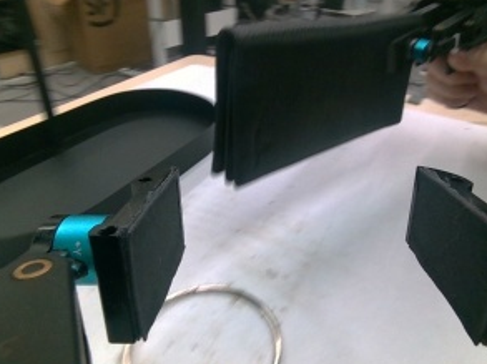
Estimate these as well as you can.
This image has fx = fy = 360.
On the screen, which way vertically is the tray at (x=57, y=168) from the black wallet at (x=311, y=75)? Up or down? down
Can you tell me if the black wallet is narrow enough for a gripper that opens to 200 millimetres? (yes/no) yes
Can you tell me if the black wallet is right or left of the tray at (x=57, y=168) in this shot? right
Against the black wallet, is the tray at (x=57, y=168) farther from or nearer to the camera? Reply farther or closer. farther
